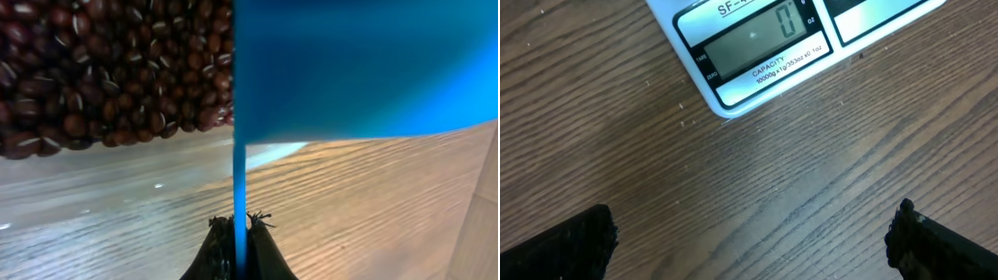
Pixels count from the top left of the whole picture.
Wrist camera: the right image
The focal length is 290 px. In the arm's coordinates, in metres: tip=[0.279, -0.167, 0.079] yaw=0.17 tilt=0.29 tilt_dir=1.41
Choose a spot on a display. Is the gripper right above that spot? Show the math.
Display: at (757, 46)
Spot straight below the gripper: (742, 147)
Offset right in the picture ≈ 0.006 m
Offset up in the picture ≈ 0.060 m
Picture right, in the arm's axes = (cos(yaw), sin(yaw)) = (cos(0.17), sin(0.17)) = (0.986, 0.169)
Picture up, in the arm's axes = (-sin(yaw), cos(yaw)) = (-0.169, 0.986)
Move = offset right * picture right + offset up * picture up = 0.006 * (0.986, 0.169) + 0.060 * (-0.169, 0.986) = (-0.004, 0.060) m
Goal = tip + move = (0.279, -0.167) + (-0.004, 0.060) = (0.275, -0.107) m
Length of the move = sqrt((-0.004)^2 + 0.060^2) = 0.060 m
Lined up (within 0.02 m)? 0.060 >= 0.02, so no
